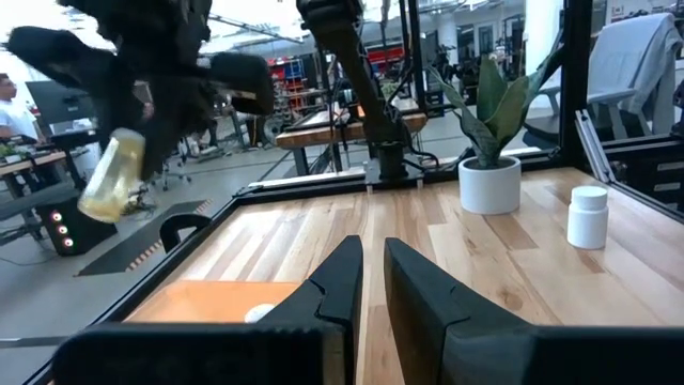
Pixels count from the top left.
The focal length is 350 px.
Prompt: After rotating the image 180 degrees, does the yellowish bottle at pixel (x=103, y=201) appear to the left of the white cap at pixel (x=590, y=196)?
Response: no

Prompt: Seen from the camera, does reaching the yellowish bottle at pixel (x=103, y=201) from its left put the hand between the white cap at pixel (x=590, y=196) and the yellowish bottle at pixel (x=103, y=201)?
Response: no

